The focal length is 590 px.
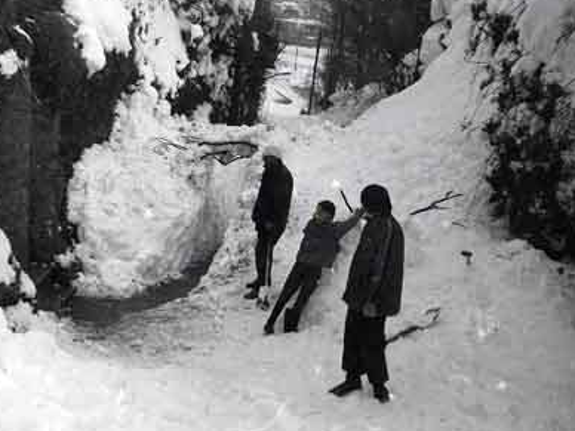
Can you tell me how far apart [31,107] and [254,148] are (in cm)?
530

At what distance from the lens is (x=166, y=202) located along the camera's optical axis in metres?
11.1

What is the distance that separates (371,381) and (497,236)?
3.13 m

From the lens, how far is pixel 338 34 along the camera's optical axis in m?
31.0

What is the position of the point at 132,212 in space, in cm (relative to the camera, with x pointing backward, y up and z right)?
(-1045, 5, -274)

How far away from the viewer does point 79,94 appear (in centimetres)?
1002

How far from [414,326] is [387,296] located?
1.51 meters

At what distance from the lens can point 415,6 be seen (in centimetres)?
2331

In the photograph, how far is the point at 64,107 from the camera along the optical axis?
9536mm

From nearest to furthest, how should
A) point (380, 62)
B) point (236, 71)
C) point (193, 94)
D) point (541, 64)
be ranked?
point (541, 64) < point (193, 94) < point (236, 71) < point (380, 62)

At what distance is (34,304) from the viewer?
268 inches

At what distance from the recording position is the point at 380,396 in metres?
4.81

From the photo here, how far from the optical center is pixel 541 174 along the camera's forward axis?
266 inches

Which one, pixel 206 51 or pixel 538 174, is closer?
pixel 538 174

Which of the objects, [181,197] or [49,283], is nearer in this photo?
[49,283]

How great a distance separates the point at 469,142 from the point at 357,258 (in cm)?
489

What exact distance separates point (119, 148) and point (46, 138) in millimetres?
2989

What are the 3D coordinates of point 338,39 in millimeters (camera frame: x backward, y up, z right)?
(-30752, 9095, 2648)

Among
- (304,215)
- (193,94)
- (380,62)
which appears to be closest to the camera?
(304,215)

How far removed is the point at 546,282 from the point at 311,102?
100 feet

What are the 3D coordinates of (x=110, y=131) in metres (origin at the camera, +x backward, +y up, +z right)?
(-11.89, 1.69, -3.54)

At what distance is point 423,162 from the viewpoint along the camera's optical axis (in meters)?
9.13

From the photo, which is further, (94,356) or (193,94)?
(193,94)
